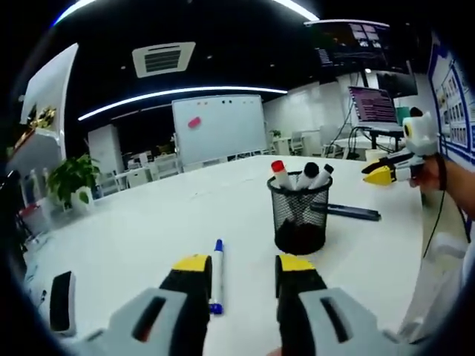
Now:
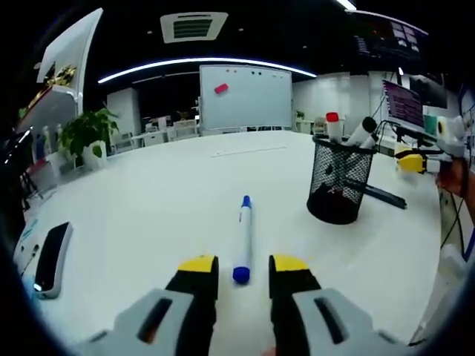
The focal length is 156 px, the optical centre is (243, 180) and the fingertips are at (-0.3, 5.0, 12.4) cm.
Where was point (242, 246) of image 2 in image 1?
[215, 288]
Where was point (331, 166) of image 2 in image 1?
[288, 207]
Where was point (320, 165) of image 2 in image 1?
[279, 206]
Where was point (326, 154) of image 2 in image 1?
[281, 197]
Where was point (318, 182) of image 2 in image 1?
[280, 220]
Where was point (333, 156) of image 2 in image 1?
[287, 199]
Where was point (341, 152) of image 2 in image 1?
[293, 195]
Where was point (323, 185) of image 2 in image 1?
[286, 221]
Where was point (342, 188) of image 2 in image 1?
[304, 220]
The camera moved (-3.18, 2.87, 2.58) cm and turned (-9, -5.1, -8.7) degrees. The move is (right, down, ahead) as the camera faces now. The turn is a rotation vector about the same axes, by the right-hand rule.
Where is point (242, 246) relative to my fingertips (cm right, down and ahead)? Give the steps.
In image 1: (215, 288)
Lens distortion: too large to triangulate
Depth by eye ≈ 13.5 cm
Right of the camera ≈ -0.2 cm
Down from the camera ≈ 6.1 cm
Offset = (right, down, depth) - fingertips = (-0.2, 6.1, 13.5) - (-0.3, 5.0, 12.4) = (0.1, 1.1, 1.1) cm
Between the fingers? maybe
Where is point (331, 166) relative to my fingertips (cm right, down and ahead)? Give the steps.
In image 1: (288, 207)
Lens distortion: too large to triangulate
Depth by eye ≈ 14.9 cm
Right of the camera ≈ 9.4 cm
Down from the camera ≈ -1.5 cm
Offset = (right, down, depth) - fingertips = (9.4, -1.5, 14.9) - (-0.3, 5.0, 12.4) = (9.7, -6.5, 2.5) cm
Between the fingers? no
